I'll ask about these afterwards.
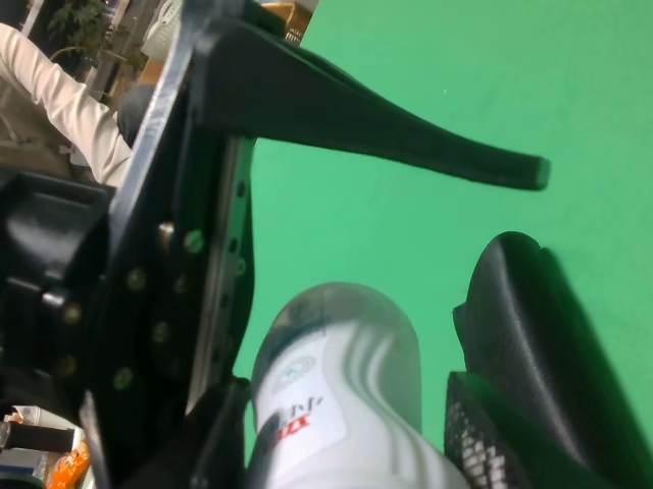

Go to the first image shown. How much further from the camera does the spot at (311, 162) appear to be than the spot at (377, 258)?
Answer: 0.112 m farther.
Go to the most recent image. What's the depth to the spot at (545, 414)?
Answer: Around 0.309 m.
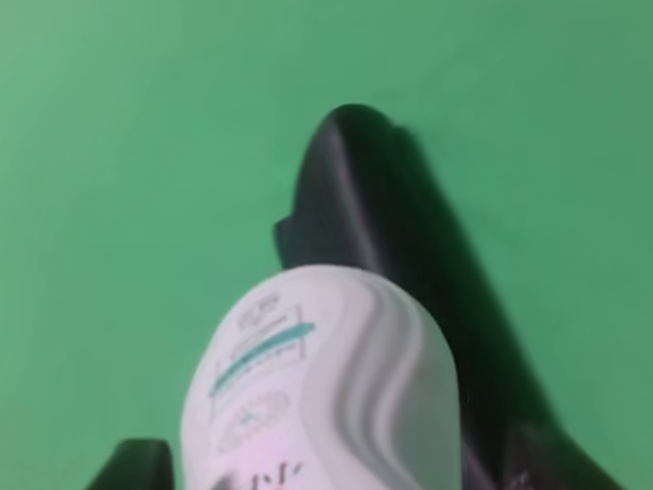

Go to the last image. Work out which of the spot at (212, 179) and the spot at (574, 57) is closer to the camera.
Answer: The spot at (574, 57) is in front.
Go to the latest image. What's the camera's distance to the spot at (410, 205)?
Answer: Around 0.387 m.
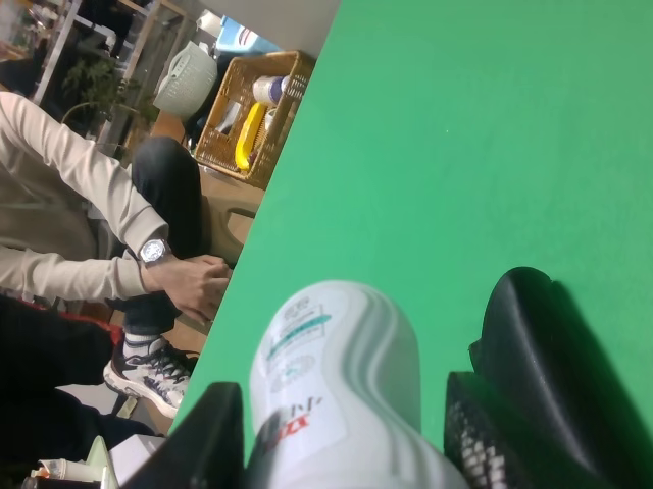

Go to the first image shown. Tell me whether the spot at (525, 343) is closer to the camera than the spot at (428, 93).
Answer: yep
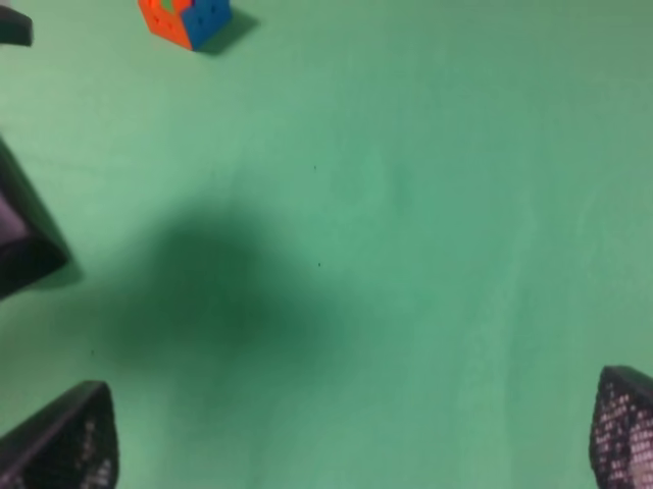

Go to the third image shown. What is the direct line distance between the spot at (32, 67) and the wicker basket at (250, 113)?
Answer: About 1.837 m.
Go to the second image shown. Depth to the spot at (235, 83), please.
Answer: It's roughly 0.470 m from the lens.
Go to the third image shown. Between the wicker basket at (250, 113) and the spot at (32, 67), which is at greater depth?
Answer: The more distant is the spot at (32, 67).
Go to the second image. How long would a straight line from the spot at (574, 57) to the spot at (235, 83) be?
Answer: ~0.168 m
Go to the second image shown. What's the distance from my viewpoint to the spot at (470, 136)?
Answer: Around 0.385 m.
